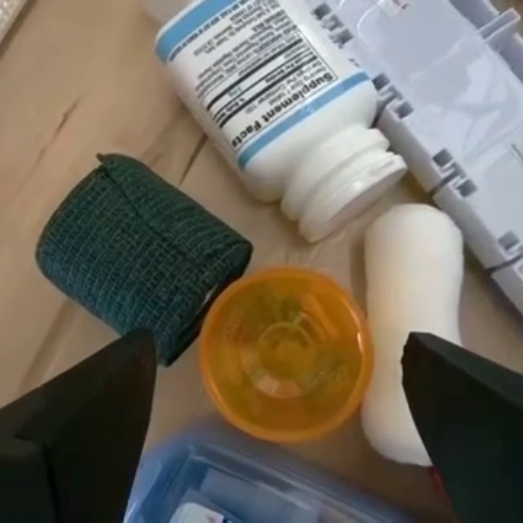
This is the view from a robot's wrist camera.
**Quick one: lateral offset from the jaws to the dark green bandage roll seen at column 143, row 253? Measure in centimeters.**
left: 3.7 centimeters

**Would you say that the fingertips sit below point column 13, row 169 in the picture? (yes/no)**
yes

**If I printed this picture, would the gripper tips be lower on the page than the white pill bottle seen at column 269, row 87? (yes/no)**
yes

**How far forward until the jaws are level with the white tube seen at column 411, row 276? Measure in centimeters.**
3.7 centimeters

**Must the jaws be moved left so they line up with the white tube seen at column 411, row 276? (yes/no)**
no

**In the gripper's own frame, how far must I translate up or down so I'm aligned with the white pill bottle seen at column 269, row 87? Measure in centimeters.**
up: 5.8 centimeters

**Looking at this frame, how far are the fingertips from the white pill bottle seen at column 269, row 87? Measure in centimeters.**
7.9 centimeters

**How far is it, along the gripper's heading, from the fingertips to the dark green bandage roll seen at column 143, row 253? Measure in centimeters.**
3.3 centimeters

